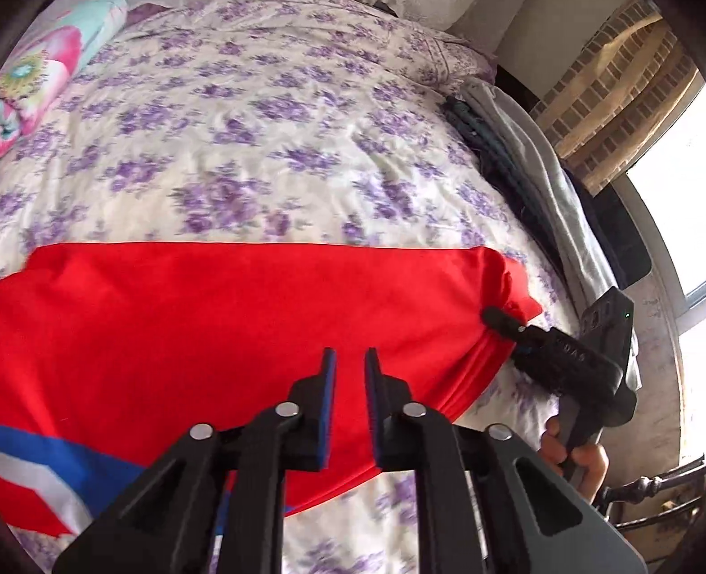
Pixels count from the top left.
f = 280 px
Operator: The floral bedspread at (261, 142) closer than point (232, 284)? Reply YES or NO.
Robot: NO.
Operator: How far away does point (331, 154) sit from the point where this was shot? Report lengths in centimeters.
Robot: 25.4 centimeters.
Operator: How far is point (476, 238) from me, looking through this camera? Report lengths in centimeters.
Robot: 29.6 centimeters.
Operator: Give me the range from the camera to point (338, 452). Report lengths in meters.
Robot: 0.137 meters.
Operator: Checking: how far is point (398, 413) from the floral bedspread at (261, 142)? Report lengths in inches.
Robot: 9.8 inches.
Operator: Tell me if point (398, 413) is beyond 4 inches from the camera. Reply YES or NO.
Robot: NO.
